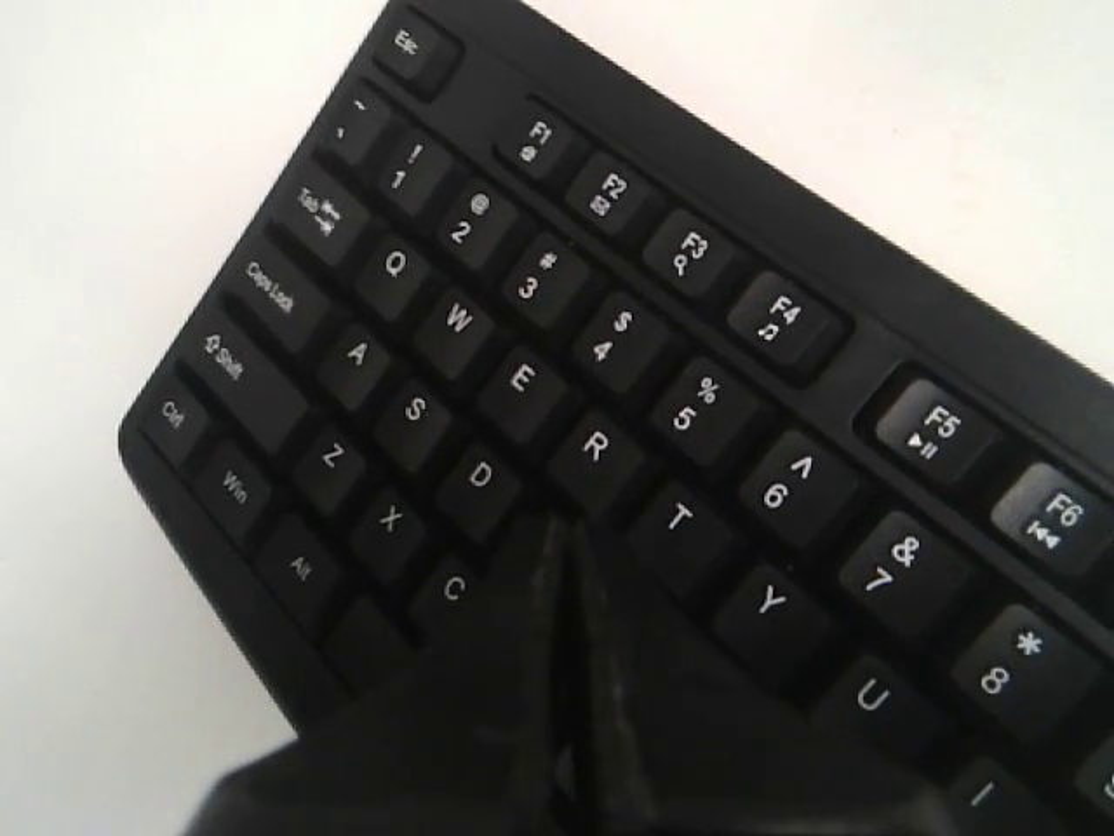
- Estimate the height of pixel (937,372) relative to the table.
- 0.8 in
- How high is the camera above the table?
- 6.4 in
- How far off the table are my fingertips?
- 1.9 in
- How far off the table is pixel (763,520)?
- 0.8 in
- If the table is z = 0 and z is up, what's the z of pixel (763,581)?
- 0.9 in
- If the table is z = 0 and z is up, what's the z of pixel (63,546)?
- 0.0 in
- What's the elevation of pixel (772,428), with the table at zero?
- 0.8 in
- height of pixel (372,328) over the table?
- 0.7 in
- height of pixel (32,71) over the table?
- 0.0 in
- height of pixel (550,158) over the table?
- 0.8 in
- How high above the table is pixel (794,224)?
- 0.7 in
